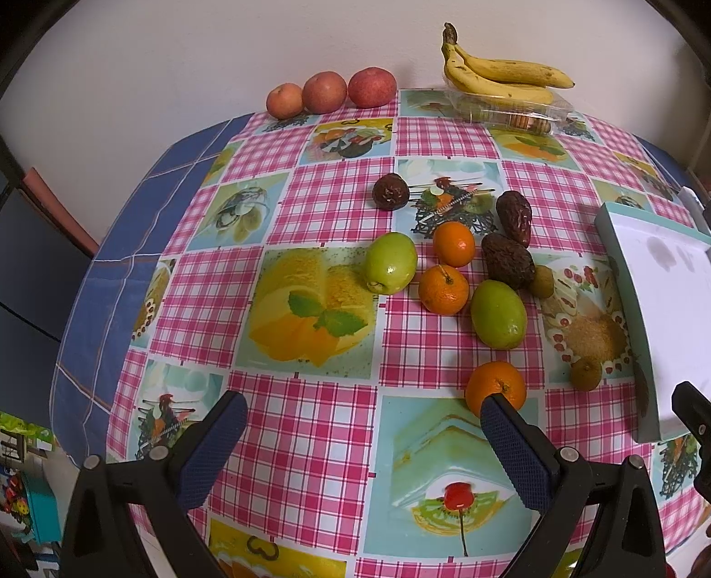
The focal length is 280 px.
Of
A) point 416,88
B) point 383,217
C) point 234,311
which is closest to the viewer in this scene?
point 234,311

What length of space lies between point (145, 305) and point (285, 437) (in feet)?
0.78

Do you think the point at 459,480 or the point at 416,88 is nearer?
the point at 459,480

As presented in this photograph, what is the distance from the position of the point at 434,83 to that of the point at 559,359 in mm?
480

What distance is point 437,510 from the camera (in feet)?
0.42

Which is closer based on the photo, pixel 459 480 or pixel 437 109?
pixel 459 480

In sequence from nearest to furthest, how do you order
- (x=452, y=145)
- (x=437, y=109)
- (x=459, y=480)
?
(x=459, y=480) < (x=452, y=145) < (x=437, y=109)

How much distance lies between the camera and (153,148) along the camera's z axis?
0.54 meters

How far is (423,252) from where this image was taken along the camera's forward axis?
0.744 feet

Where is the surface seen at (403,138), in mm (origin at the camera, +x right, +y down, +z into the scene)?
(59, -188, 309)

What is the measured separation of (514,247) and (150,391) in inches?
13.48

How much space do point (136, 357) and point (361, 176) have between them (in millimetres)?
317

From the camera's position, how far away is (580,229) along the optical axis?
8.27 inches

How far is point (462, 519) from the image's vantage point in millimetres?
121

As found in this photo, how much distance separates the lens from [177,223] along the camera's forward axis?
32.7 centimetres

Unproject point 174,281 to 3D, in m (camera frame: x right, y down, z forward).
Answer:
(-0.205, -0.012, 0.270)

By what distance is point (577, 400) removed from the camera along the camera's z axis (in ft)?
0.47

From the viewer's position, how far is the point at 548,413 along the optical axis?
145 millimetres

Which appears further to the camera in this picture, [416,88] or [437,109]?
[416,88]

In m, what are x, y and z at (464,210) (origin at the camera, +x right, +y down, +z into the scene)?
(0.101, -0.075, 0.242)

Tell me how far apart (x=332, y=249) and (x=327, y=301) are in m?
0.05

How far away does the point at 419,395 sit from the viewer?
0.17 m

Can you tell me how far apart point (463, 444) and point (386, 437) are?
2.00 inches
